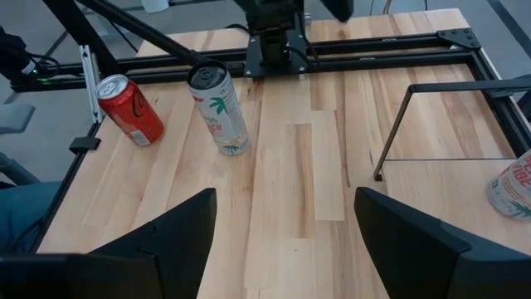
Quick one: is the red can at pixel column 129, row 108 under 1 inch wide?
No.

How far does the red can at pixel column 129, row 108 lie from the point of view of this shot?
43.5 centimeters.

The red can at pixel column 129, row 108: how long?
13.1 centimeters.

